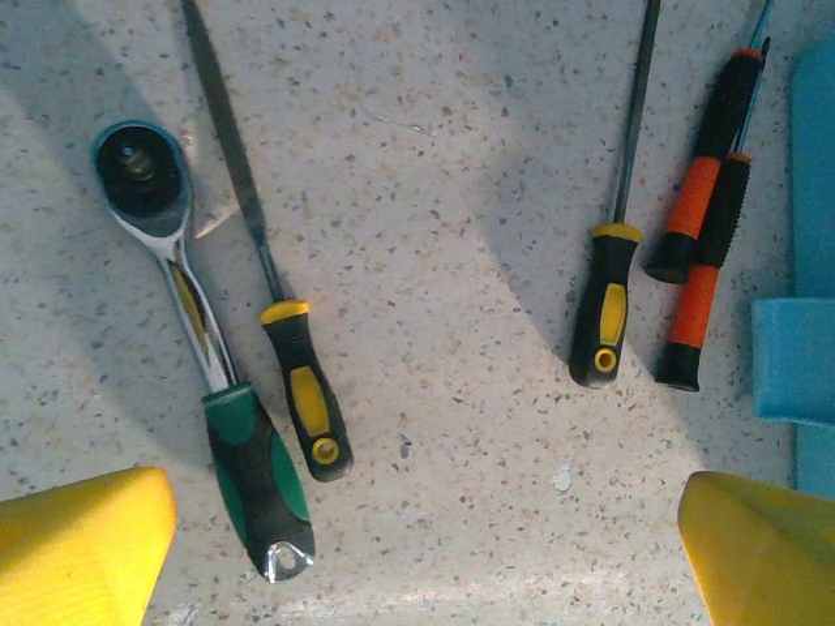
left-right and up-down from the tool axis to the green-handled ratchet at column 137, row 159:
8.7 cm to the left and 4.5 cm up.
TCP centering move for the orange screwdriver at column 728, row 103:
11.6 cm to the right and 5.7 cm up.
the yellow-and-black screwdriver at column 604, row 305 lateral offset from jaws:
6.4 cm to the right.
axial distance tip to the orange screwdriver at column 728, row 103:
14.3 cm.
